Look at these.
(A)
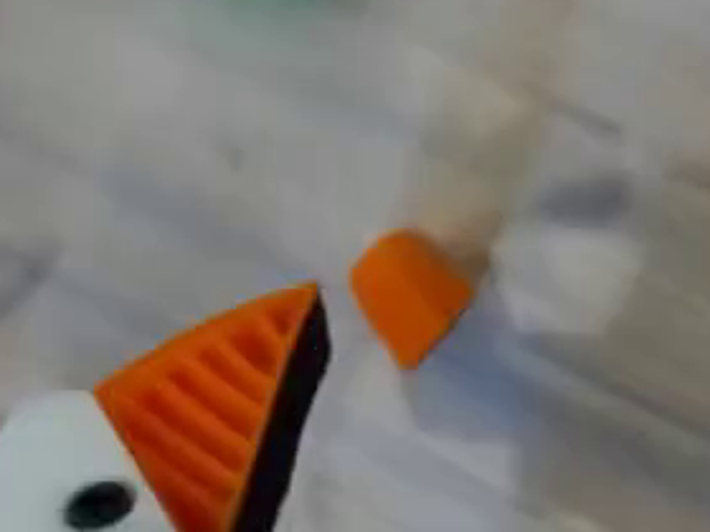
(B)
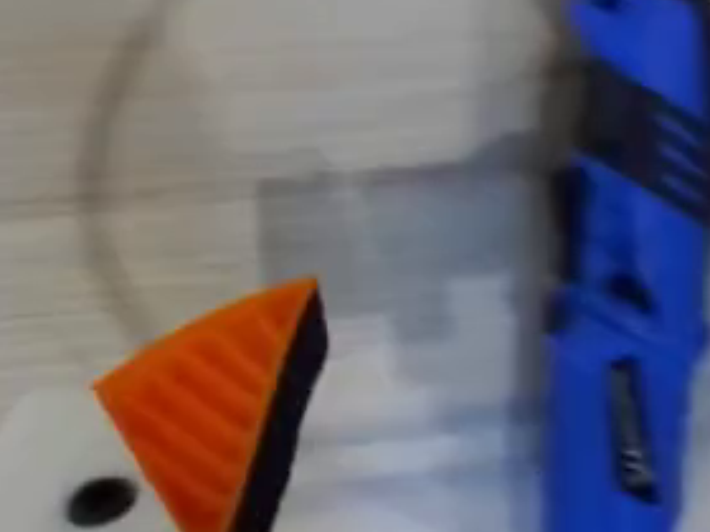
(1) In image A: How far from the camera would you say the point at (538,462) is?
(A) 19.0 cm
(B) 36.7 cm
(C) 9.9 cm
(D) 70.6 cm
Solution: B
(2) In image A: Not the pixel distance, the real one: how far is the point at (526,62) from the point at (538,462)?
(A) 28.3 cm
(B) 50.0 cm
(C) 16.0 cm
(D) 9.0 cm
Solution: C
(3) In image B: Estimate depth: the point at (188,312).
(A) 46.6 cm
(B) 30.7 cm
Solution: B
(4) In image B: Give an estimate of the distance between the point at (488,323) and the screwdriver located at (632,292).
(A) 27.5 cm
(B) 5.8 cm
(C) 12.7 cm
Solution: B
